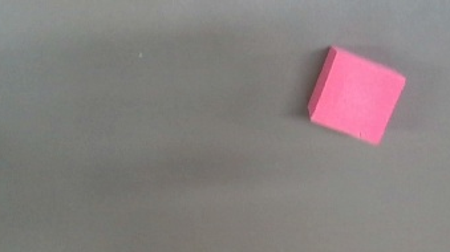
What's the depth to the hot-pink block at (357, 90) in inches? 16.5
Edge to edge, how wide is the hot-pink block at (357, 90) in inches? 2.6
